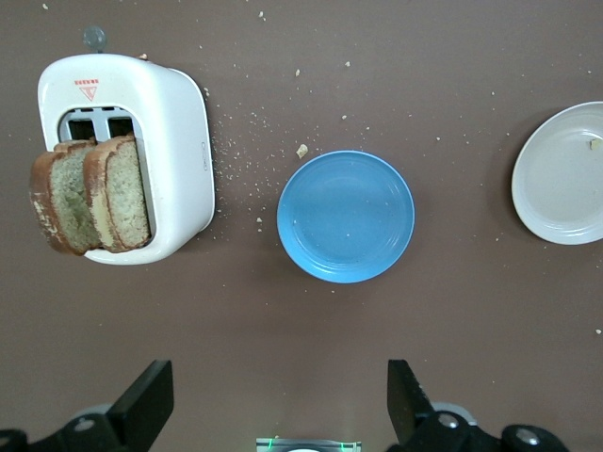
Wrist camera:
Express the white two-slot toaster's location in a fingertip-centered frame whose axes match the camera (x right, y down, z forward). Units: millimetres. (-188, -195, 194)
